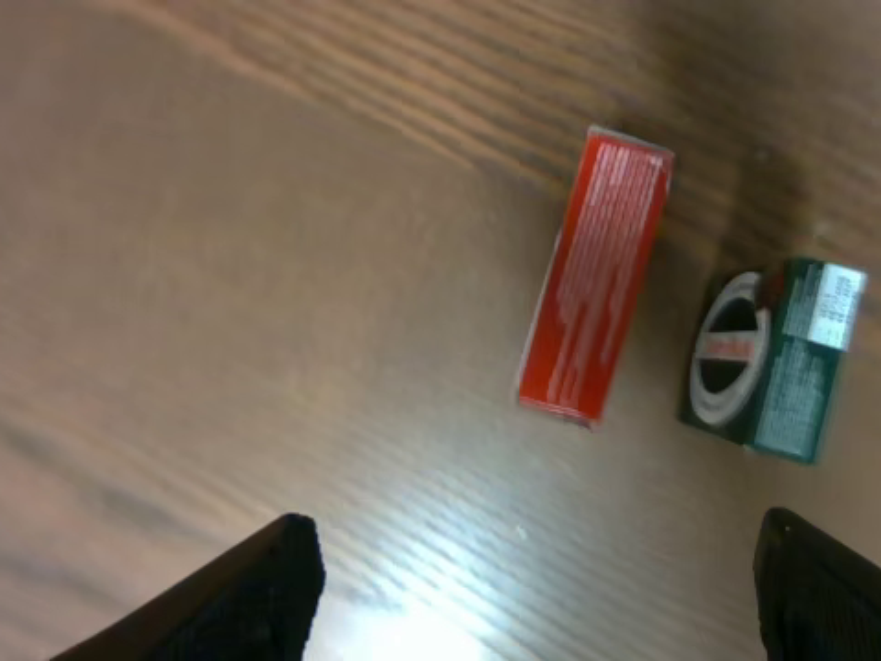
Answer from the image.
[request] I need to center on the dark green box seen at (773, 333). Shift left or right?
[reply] It's right for the dark green box seen at (773, 333).
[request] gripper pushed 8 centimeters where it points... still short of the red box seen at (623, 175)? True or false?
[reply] True.
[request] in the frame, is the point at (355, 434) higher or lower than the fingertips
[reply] In the frame, the point at (355, 434) appears higher than the fingertips.
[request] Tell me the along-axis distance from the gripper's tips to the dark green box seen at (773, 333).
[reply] 9.4 centimeters in the pointing direction.
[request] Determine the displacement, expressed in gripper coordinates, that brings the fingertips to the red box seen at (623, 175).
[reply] The TCP reaches the red box seen at (623, 175) after a tool-frame translation of 3.0 centimeters to the right, 3.6 centimeters up and 11.2 centimeters forward.
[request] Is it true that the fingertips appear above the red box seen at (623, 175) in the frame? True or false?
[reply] False.
